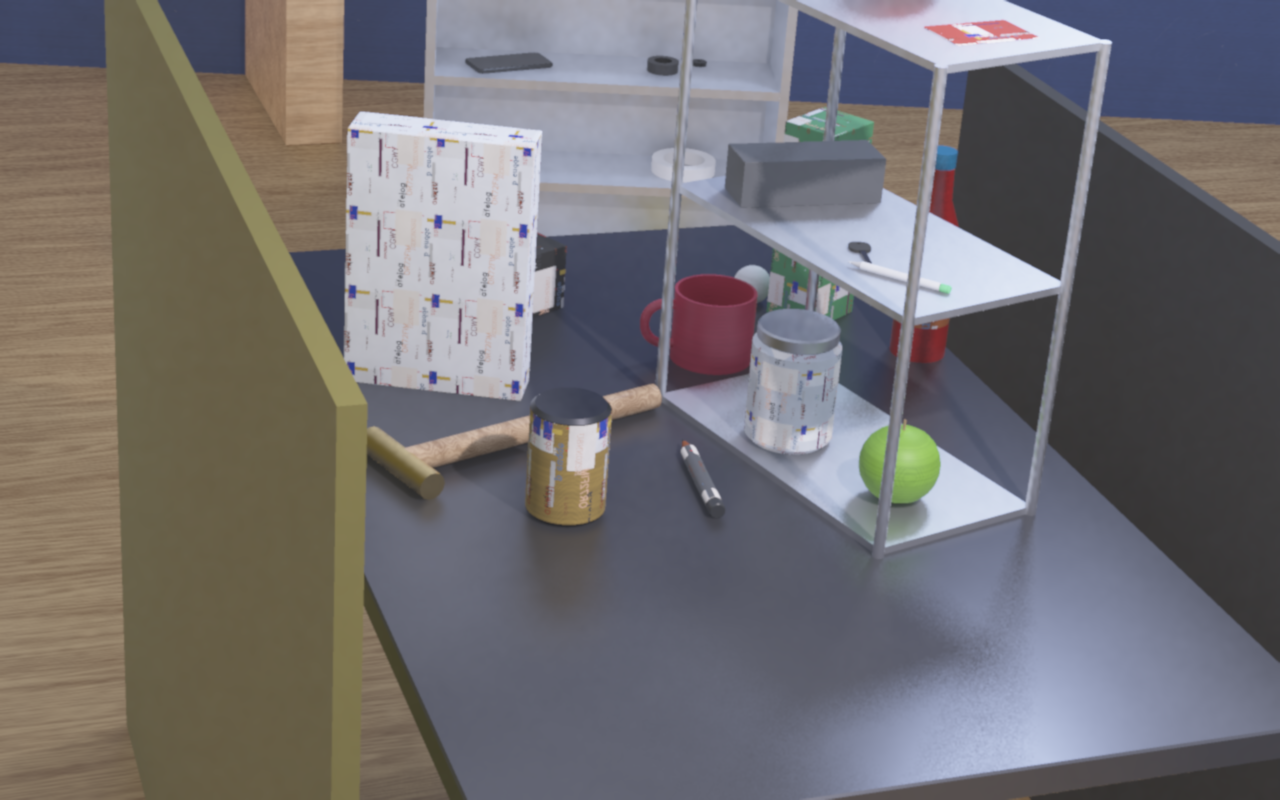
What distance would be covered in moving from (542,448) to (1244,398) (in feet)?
2.451

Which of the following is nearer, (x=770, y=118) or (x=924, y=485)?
(x=924, y=485)

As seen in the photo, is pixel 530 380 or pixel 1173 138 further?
pixel 1173 138

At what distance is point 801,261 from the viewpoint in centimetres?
214.6

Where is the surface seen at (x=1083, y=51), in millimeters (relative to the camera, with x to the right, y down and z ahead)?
(381, -300, 2019)

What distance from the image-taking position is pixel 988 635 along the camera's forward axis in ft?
6.624

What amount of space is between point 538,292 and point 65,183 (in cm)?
222.8

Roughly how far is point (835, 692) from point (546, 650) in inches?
9.50

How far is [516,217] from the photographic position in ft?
7.503

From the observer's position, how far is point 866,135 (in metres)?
2.537

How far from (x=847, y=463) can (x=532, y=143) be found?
1.426 feet

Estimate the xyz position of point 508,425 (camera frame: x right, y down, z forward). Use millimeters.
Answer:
(-127, 25, 2264)

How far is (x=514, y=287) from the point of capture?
2319 mm

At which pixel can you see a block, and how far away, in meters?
[804,173], 2.248 meters

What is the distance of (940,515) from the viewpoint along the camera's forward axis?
219.6cm

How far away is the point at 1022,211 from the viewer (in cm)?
278.1

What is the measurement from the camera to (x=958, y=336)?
9.735 feet

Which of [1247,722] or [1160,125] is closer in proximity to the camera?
[1247,722]

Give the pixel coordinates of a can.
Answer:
[568,456]
